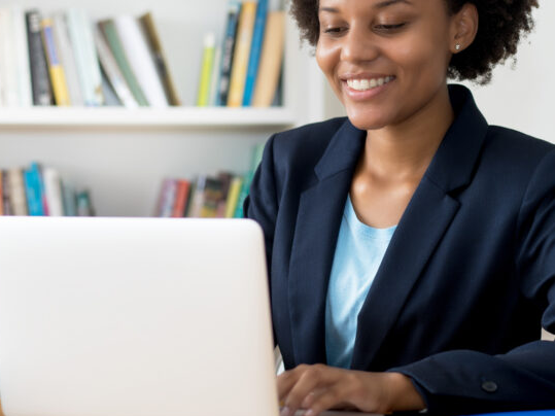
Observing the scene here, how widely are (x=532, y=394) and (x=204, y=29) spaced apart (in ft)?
6.67

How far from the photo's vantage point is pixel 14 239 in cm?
116

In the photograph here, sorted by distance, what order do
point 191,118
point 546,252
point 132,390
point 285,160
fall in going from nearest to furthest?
point 132,390 → point 546,252 → point 285,160 → point 191,118

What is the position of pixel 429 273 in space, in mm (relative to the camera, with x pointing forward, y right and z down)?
(1579, 221, 95)

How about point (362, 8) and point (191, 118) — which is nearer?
point (362, 8)

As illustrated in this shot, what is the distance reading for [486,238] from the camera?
1578mm

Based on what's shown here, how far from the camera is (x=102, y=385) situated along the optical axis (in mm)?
1141

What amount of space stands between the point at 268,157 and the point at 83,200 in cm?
117

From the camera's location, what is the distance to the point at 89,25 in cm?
286

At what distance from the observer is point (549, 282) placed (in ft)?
4.97

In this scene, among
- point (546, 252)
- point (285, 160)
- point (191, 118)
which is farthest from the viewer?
point (191, 118)

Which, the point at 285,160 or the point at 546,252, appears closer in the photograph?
the point at 546,252

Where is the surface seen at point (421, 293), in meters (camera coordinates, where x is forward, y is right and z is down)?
(1.57, 0.21, 0.12)

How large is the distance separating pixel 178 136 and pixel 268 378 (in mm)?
2082

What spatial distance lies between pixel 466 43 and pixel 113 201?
150cm

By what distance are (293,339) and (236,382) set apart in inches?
23.6

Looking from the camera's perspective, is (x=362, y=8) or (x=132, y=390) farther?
(x=362, y=8)

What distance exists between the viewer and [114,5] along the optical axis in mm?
3060

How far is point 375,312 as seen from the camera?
5.12 feet

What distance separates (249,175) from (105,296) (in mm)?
1915

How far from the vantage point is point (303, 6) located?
197cm

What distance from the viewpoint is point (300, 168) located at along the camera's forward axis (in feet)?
6.01

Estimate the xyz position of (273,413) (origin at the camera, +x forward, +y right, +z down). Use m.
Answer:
(1.07, 0.00, 0.20)
